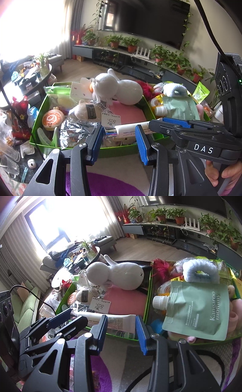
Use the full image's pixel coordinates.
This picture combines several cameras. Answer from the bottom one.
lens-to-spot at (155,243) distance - 145.7 centimeters
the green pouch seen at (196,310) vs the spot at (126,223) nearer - the green pouch seen at (196,310)
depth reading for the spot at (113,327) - 12.8 centimeters
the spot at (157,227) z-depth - 116.3 centimeters
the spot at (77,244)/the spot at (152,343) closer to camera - the spot at (152,343)
